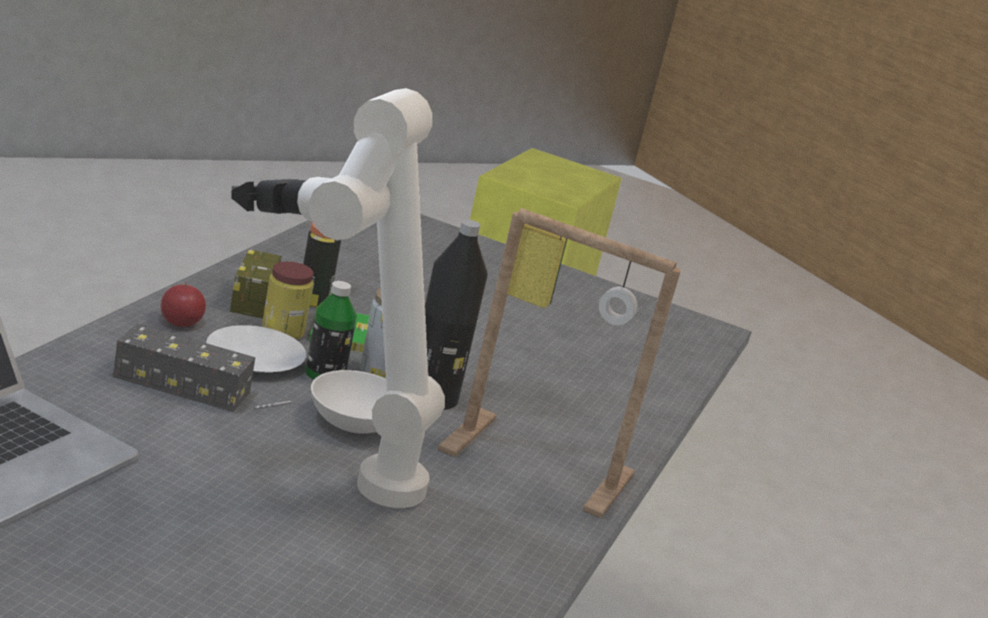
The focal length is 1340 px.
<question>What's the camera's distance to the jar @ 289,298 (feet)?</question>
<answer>Its depth is about 7.4ft.</answer>
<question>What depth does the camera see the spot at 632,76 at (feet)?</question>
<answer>About 21.5ft.</answer>
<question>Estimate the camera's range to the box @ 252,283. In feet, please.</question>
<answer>That's 7.6ft.</answer>
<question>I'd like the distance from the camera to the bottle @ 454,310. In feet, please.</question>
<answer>About 6.9ft from the camera.</answer>
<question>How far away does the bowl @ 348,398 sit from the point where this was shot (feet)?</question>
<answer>Looks like 7.0ft.</answer>
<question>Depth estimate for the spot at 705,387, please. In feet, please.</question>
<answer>8.1ft from the camera.</answer>
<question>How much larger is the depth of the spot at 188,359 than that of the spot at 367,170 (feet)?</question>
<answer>It's 1.0ft deeper.</answer>
